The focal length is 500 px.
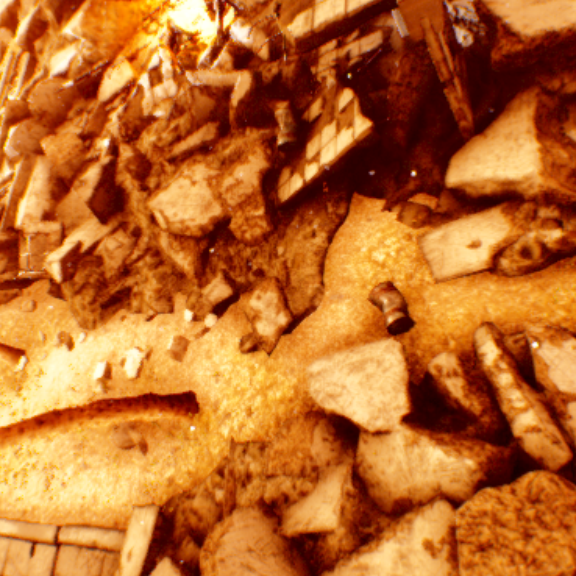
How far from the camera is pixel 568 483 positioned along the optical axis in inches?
239

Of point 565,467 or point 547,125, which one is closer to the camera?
point 565,467

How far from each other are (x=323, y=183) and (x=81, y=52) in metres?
14.3

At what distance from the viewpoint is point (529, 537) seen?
537cm

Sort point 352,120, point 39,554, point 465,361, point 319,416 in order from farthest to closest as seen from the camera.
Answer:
point 39,554 → point 352,120 → point 319,416 → point 465,361

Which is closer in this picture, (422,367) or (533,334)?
(533,334)

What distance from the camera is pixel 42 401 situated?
45.0 feet

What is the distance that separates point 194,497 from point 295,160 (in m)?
7.48

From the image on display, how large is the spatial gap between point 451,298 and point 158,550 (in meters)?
7.07

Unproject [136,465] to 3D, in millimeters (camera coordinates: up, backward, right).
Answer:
(-3986, -11151, -3422)

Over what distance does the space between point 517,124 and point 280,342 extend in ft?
19.4

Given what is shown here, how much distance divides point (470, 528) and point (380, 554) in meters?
1.57

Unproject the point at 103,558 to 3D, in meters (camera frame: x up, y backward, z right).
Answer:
(-5.57, -10.25, -3.83)

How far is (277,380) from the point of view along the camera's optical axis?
10007mm

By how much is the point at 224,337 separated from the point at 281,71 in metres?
6.80

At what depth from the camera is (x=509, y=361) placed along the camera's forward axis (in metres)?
7.65

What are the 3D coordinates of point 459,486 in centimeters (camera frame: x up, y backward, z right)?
(-261, -669, 225)

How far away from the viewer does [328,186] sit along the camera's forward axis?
11213 millimetres

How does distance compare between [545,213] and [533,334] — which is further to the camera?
[545,213]

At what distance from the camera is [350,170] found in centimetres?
1116

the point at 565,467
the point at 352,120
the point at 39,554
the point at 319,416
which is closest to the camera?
the point at 565,467

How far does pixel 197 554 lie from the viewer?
8898mm

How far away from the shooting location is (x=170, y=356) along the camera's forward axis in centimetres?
1130
